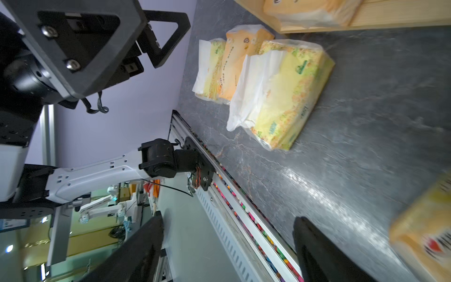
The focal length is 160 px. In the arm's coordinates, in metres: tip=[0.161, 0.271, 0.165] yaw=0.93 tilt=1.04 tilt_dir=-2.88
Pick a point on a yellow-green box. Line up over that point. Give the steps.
Yellow-green box: at (285, 92)
Going straight down, the gripper lands at: (332, 193)
Gap right in the image ≈ -0.030 m
Gap up in the image ≈ 0.112 m
Image right, in the arm's axes = (cos(yaw), sin(yaw)) = (cos(0.93), sin(0.93)) = (0.598, 0.802)
Image up, in the arm's axes = (-sin(yaw), cos(yaw)) = (-0.802, 0.598)
Move = gap right × image right + gap up × image up = -0.030 × (0.598, 0.802) + 0.112 × (-0.802, 0.598) = (-0.108, 0.043) m
Goal = tip + move = (0.161, 0.271) + (-0.108, 0.043) = (0.053, 0.314) m
Length of the move = √((-0.108)² + 0.043²) = 0.116 m
Already lined up (within 0.02 m)? 0.116 ≥ 0.02, so no
